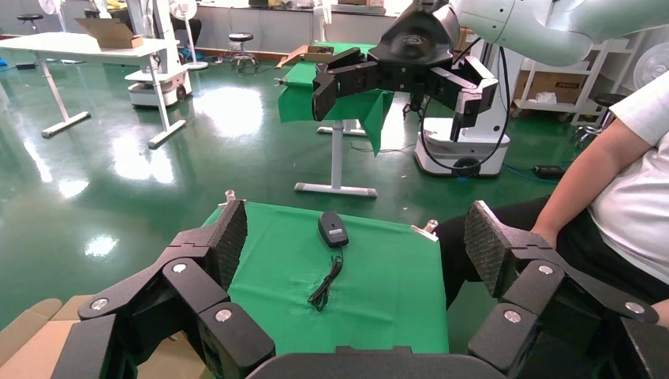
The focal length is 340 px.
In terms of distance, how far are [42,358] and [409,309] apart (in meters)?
0.677

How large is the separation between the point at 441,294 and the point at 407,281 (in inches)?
3.07

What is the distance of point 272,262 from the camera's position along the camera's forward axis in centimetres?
80.9

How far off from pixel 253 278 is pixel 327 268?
0.557 feet

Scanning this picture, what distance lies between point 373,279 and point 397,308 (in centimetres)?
9.0

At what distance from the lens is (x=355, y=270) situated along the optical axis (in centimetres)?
80.6

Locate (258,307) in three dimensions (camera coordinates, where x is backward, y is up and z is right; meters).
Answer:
(-0.706, -0.235, -0.158)

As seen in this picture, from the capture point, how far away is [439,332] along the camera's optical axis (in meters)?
0.681

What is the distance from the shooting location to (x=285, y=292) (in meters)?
0.743

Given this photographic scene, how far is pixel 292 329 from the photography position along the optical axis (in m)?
0.669

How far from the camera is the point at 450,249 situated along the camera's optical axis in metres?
0.954

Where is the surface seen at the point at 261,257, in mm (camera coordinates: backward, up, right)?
(-822, -151, -176)

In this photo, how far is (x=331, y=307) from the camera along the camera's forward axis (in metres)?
0.717

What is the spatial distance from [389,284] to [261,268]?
0.968 ft

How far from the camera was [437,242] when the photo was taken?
902mm

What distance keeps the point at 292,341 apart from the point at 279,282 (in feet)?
0.482

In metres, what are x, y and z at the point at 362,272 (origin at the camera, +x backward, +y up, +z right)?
(-0.801, -0.184, 0.064)

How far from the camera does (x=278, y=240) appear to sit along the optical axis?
87.4 centimetres
